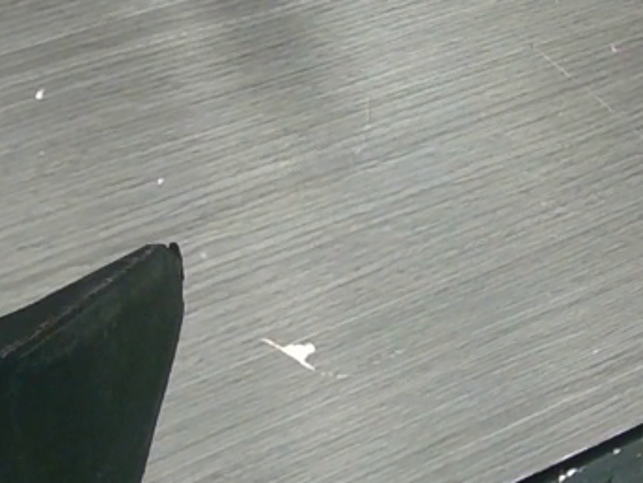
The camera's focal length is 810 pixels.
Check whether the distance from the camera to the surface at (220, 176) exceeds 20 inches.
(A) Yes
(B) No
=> (B) No
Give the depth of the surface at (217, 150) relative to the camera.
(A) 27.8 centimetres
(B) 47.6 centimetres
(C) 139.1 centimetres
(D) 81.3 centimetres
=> (A) 27.8 centimetres
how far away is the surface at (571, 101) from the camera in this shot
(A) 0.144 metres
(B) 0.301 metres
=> (B) 0.301 metres
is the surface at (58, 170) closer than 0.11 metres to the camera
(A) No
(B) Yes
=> (A) No
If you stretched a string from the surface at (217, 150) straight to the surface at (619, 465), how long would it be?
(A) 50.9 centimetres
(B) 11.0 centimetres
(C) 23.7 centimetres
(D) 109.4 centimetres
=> (C) 23.7 centimetres
